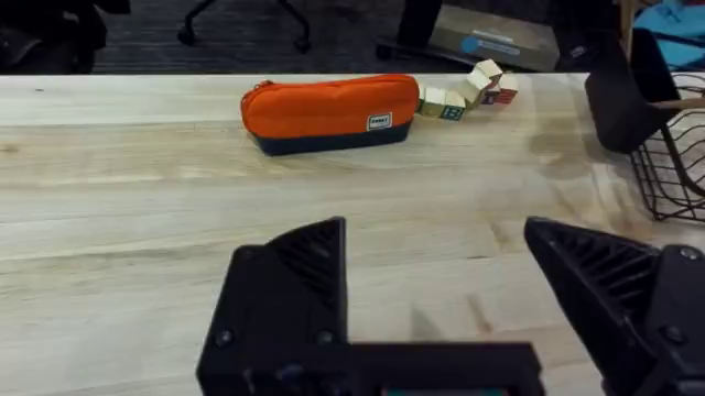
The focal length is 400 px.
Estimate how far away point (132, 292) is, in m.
0.431
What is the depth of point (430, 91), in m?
0.592
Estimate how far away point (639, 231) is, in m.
0.554
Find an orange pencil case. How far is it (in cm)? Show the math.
Position in the image: (350, 113)
Edge pixels: (243, 119), (414, 110)
Size in pixels = √((414 - 243)² + (119 - 110)²) = 171 px
Actual size ≈ 22.7 cm
Distance = focal length × actual size / size in pixels = 400 × 22.7 / 171 = 53.1 cm
